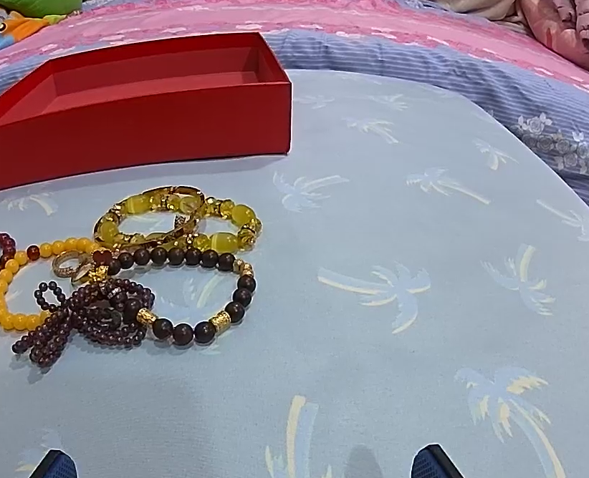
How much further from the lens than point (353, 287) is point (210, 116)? 0.077 metres
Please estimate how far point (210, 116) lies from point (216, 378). 0.177 metres
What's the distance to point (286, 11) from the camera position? 0.752 metres
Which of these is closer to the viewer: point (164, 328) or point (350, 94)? Point (164, 328)
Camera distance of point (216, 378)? 0.150 metres
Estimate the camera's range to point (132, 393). 0.143 metres
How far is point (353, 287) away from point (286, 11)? 0.717 metres
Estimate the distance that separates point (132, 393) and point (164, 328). 0.028 metres
